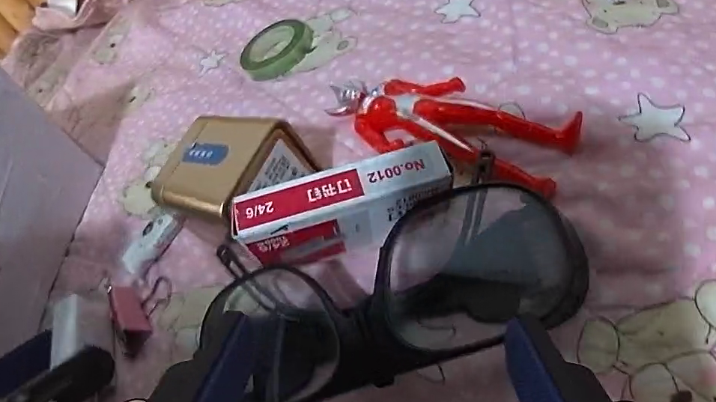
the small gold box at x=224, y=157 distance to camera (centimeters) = 16.8
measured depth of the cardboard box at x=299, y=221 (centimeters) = 15.3
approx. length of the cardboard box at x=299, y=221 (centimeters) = 7.5
